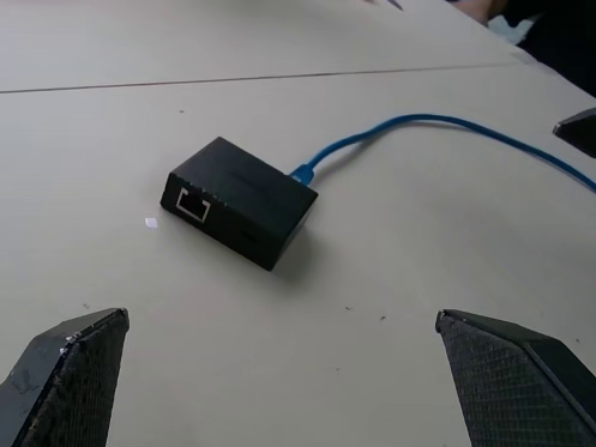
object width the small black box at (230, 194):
5.8 cm.
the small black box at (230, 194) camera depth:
20.4 cm.
